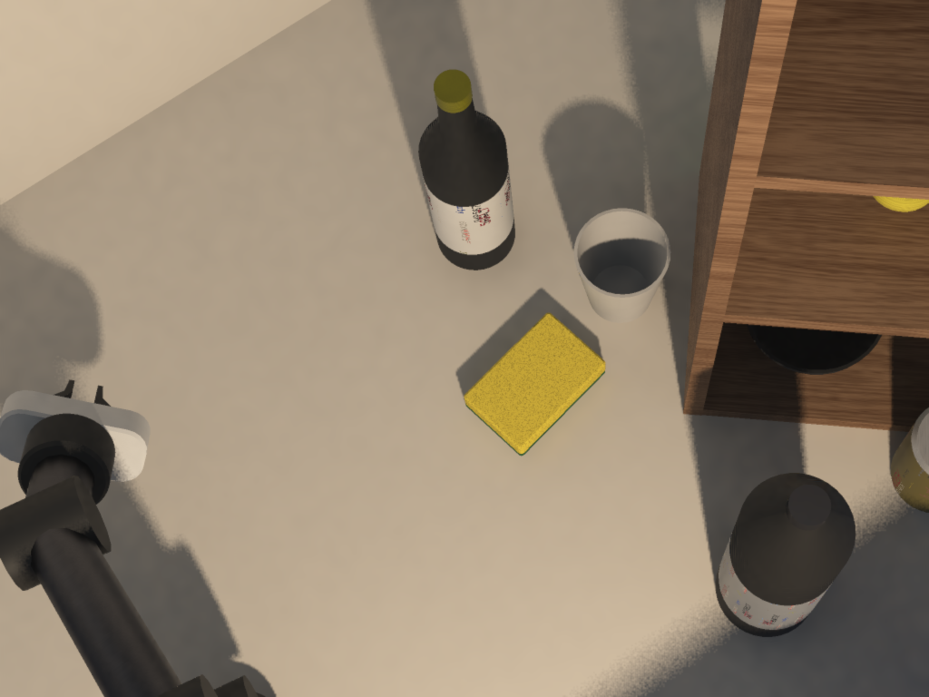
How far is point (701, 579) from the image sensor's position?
1482 millimetres

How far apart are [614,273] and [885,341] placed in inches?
10.13

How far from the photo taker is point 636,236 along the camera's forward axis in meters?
1.525

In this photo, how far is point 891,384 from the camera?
1.511 m

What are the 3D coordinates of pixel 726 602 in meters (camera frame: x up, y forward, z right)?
(-0.218, 1.431, 0.225)

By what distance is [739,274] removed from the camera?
4.222ft

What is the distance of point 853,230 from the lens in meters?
1.292

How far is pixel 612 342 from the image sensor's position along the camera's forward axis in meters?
1.560

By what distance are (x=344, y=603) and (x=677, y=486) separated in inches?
12.54

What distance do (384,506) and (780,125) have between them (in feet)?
2.024

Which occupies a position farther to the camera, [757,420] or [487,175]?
[757,420]

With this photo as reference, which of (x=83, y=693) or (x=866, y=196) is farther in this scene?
(x=83, y=693)

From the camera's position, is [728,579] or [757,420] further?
[757,420]

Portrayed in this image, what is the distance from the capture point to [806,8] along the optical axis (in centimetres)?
107.5

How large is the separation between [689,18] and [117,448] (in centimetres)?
71.0

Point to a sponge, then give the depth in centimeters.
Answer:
(534,384), 152.4 centimeters

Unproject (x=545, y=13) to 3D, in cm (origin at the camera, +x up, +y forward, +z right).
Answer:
(33.7, 167.8, 8.2)

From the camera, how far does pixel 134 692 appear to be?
1.152 meters
